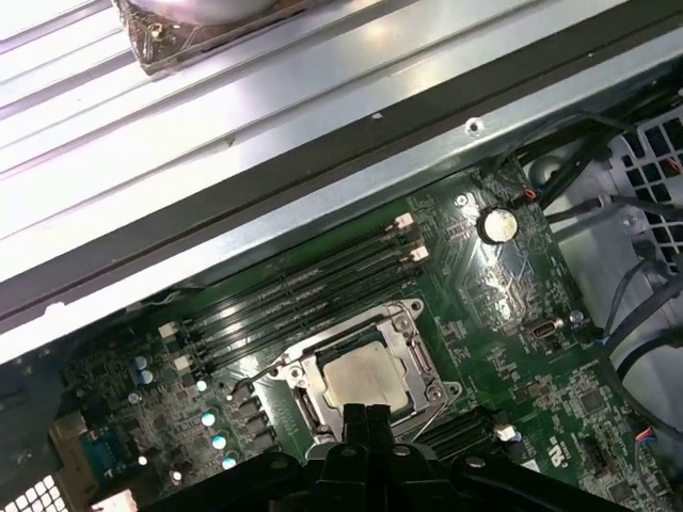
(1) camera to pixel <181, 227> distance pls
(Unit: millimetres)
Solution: Close to 105 millimeters.
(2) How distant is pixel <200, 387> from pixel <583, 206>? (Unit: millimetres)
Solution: About 266 millimeters.
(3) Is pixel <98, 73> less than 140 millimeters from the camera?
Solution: No
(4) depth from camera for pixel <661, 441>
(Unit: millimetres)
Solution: Depth: 270 millimeters.
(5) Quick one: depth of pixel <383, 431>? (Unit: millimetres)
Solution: Maybe 131 millimeters.
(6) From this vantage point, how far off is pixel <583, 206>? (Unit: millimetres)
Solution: 276 millimeters.
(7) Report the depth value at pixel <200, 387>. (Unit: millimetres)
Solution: Close to 245 millimeters.
